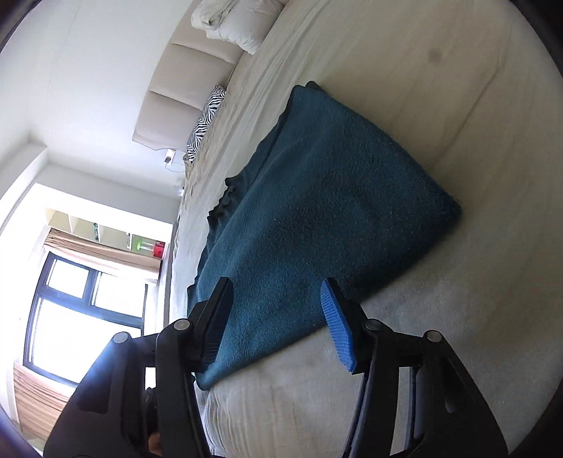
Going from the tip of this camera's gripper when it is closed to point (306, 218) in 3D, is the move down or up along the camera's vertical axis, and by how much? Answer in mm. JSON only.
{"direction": "up", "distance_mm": 43}

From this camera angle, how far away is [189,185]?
1.153 m

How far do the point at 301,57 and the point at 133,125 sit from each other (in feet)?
6.398

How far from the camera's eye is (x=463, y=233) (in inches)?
2.57

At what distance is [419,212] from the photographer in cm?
8.4

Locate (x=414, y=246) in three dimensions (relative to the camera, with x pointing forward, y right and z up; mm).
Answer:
(86, 63, -9)

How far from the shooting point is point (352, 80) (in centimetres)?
14.4

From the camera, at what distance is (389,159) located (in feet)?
0.346

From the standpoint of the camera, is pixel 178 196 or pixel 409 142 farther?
pixel 178 196

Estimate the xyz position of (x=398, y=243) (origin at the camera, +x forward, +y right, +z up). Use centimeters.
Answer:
(9.2, 5.8, -0.8)

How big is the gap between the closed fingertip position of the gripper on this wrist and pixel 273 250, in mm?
52

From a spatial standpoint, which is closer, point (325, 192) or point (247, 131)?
point (325, 192)

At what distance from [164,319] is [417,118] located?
5.600ft

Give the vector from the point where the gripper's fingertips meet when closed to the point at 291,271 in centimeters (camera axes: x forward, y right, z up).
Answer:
(3.1, 1.1, 0.4)

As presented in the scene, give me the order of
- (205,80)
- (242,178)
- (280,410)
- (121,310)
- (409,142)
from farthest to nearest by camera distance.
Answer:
1. (121,310)
2. (205,80)
3. (242,178)
4. (280,410)
5. (409,142)

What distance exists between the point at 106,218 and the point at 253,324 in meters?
2.343

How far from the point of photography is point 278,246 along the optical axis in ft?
0.577

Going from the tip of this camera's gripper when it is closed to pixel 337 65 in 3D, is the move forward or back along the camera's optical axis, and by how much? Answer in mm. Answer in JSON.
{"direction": "forward", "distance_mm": 38}

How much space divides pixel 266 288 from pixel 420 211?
0.434 ft

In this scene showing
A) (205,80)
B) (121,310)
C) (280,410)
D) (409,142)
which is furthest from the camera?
(121,310)

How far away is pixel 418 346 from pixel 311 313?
0.261 feet

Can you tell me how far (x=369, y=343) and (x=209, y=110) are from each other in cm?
154.5

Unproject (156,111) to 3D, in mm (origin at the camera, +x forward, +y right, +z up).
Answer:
(1395, -966, 930)

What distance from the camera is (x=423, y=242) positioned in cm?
8.2

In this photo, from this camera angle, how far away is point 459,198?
0.067m

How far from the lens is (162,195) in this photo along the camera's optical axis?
7.024ft

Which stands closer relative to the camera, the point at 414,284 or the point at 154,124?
the point at 414,284
